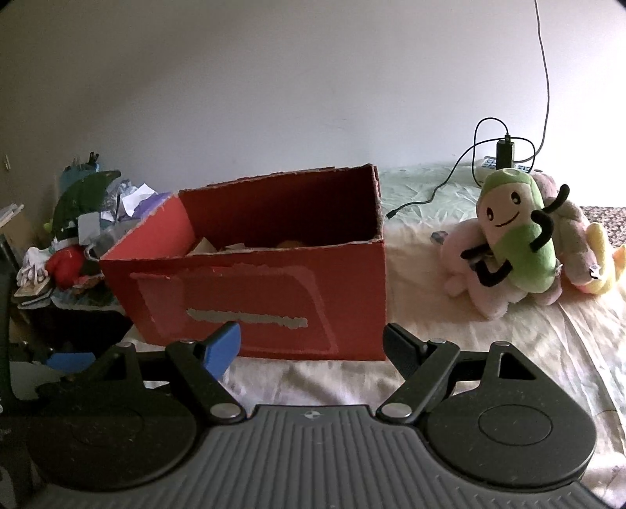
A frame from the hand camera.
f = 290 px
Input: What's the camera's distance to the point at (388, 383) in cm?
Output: 23.0
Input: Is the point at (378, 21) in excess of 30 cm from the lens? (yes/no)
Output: Yes.
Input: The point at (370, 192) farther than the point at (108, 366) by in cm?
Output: 28.9
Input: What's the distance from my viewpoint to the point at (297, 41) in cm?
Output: 55.0
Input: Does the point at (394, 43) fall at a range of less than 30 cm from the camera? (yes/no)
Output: No.
